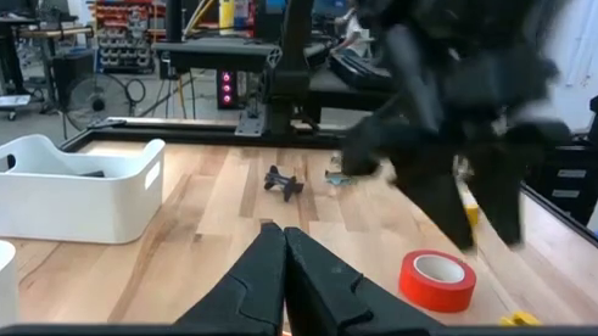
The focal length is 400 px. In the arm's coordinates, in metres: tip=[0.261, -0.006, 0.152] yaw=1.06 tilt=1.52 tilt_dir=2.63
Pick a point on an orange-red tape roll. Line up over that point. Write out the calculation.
Orange-red tape roll: pixel (436, 284)
Where the gripper would land: below the image
Offset right in the image ≈ 0.166 m
Offset up in the image ≈ 0.202 m
Image right, in the arm's axes = (cos(yaw), sin(yaw)) = (cos(1.06), sin(1.06)) = (0.489, 0.872)
Image up, in the arm's axes = (-sin(yaw), cos(yaw)) = (-0.872, 0.489)
Move = offset right · image right + offset up · image up = 0.166 · (0.489, 0.872) + 0.202 · (-0.872, 0.489) = (-0.095, 0.244) m
Goal = tip + move = (0.261, -0.006) + (-0.095, 0.244) = (0.166, 0.238) m
Length of the move = √((-0.095)² + 0.244²) = 0.262 m
Lined up to begin with (within 0.02 m)? 0.262 ≥ 0.02, so no
